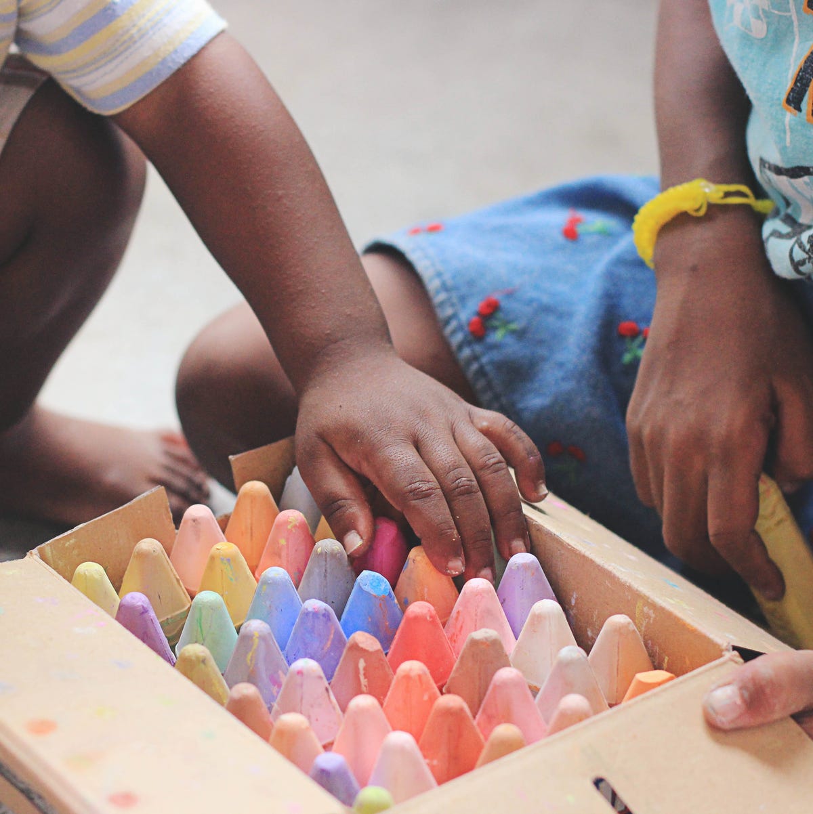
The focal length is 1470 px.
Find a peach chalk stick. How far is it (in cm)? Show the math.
Pixel: (157, 586)
Edge pixels: (137, 544), (179, 634)
Span in pixels = sqrt((179 - 137)^2 + (634 - 544)^2) = 99 px
True span: about 3.7 cm
Distance from the camera = focal length * true span / span in pixels = 1470 * 3.7 / 99 = 54.9 cm
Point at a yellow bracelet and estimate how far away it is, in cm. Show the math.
Pixel: (689, 204)
Edge pixels: (632, 229), (748, 188)
Span in pixels = sqrt((748 - 632)^2 + (229 - 188)^2) = 123 px
True span: about 5.2 cm
Distance from the camera = focal length * true span / span in pixels = 1470 * 5.2 / 123 = 62.1 cm
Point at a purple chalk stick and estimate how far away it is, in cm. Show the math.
Pixel: (257, 661)
Edge pixels: (248, 619), (269, 710)
Span in pixels = sqrt((269 - 248)^2 + (710 - 619)^2) = 93 px
True span: about 3.2 cm
Distance from the camera = focal length * true span / span in pixels = 1470 * 3.2 / 93 = 50.6 cm
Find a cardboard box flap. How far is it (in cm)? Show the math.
Pixel: (639, 584)
Edge pixels: (524, 508), (788, 648)
Span in pixels = sqrt((788 - 524)^2 + (648 - 508)^2) = 299 px
True span: about 11.1 cm
Distance from the camera = focal length * true span / span in pixels = 1470 * 11.1 / 299 = 54.6 cm
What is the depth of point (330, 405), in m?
0.57
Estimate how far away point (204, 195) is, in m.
0.62
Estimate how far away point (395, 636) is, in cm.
52.6
